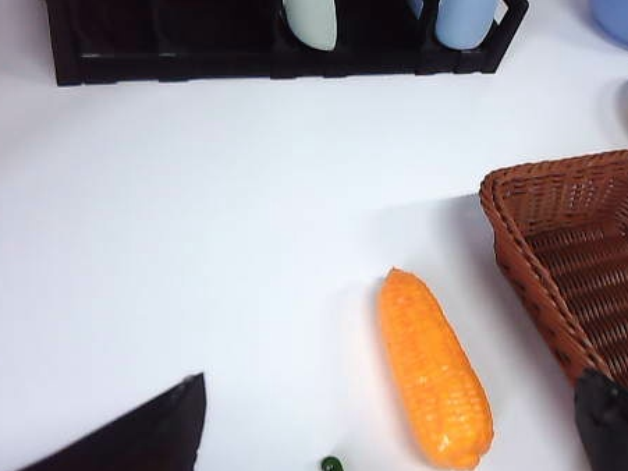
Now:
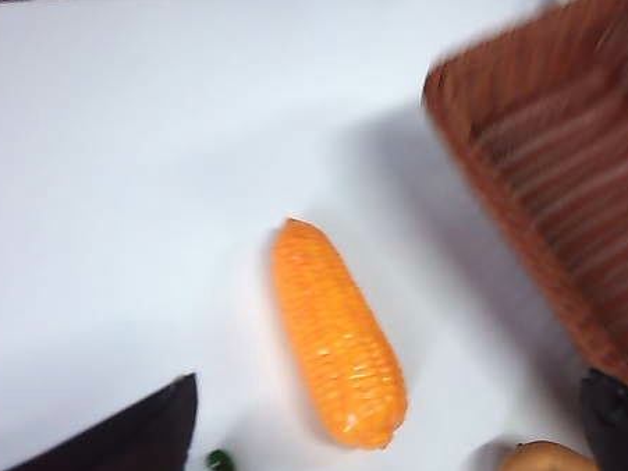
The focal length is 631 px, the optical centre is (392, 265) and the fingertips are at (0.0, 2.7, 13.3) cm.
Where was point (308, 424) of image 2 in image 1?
[408, 444]
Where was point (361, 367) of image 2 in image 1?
[455, 395]
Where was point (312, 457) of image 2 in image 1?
out of view
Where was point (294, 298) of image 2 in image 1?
[399, 334]
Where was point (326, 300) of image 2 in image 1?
[426, 336]
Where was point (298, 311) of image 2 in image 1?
[402, 345]
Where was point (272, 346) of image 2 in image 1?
[375, 375]
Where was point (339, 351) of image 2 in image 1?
[436, 380]
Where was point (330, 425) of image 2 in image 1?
[428, 445]
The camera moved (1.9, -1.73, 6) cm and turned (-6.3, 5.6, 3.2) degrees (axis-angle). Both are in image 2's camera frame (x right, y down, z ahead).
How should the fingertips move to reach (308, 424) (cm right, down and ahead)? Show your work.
In image 1: (408, 444)
Lens distortion: small
With the camera's turn undone = (408, 444) rotated by (6.3, -5.6, -3.2) degrees = (354, 372)
Parallax in y = 372 − 424 = -52 px
Pixels from centre = 372 − 265 = 107 px
Depth = (focal length × move down − pixels from centre × move ahead) ÷ parallax = (631 × (-1.73) − 107 × 6) ÷ (-52) = (-1091.63 − 642) ÷ (-52) = -1733.63 ÷ (-52) = 33.3 cm
Right of the camera = (x − centre x) × depth ÷ focal length = (308 − 392) × 33.3 ÷ 631 = -4.4 cm
Down from the camera = (y − centre y) × depth ÷ focal length = (424 − 265) × 33.3 ÷ 631 = 8.4 cm
From the fingertips = (right, down, depth) − fingertips = (-4.4, 8.4, 33.3) − (0.0, 2.7, 13.3) = (-4.4, 5.7, 20.0) cm
Between the fingers? no
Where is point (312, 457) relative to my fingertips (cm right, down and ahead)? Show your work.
In image 1: out of view, so can't triangulate
Estimated depth ≈ 33.1 cm
Right of the camera = (x − centre x) × depth ÷ focal length = (312 − 392) × 33.1 ÷ 631 = -4.2 cm
Down from the camera = (y − centre y) × depth ÷ focal length = (457 − 265) × 33.1 ÷ 631 = 10.1 cm
From the fingertips = (right, down, depth) − fingertips = (-4.2, 10.1, 33.1) − (0.0, 2.7, 13.3) = (-4.2, 7.4, 19.8) cm
Between the fingers? no
